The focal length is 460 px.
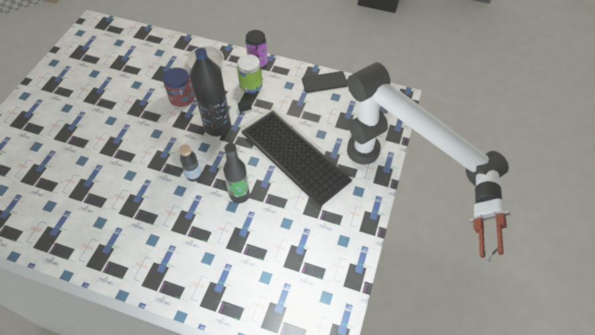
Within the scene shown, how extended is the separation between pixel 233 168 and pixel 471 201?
1.635 metres

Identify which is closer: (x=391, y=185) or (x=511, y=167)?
(x=391, y=185)

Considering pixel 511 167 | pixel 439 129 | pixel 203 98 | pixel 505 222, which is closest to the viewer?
pixel 505 222

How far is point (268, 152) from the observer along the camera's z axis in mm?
1398

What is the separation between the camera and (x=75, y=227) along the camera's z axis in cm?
127.5

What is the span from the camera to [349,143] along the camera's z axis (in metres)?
1.390

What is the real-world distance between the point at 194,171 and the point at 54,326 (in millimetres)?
1003

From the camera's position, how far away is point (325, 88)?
154.9 centimetres

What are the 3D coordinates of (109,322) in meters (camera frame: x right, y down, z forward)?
(-0.472, 0.388, 1.156)

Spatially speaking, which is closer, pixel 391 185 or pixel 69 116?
pixel 391 185

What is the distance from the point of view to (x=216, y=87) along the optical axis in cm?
128.1

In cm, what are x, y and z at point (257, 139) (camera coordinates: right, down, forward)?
(-12.4, -8.5, 142.0)

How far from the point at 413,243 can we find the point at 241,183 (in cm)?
130.8

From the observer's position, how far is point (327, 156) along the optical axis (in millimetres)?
1407

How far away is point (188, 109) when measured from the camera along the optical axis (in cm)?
150.9

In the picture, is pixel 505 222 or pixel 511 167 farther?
pixel 511 167

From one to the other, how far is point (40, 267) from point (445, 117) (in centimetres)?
222.8

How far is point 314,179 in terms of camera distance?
1.344m

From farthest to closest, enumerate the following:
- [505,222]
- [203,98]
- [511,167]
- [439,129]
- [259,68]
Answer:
[511,167] → [259,68] → [203,98] → [439,129] → [505,222]

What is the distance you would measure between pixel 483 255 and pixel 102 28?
1511 mm

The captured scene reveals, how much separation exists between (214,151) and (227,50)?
0.444m

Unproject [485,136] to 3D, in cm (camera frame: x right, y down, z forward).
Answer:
(107.2, -17.6, 263.8)

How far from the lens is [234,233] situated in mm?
1266
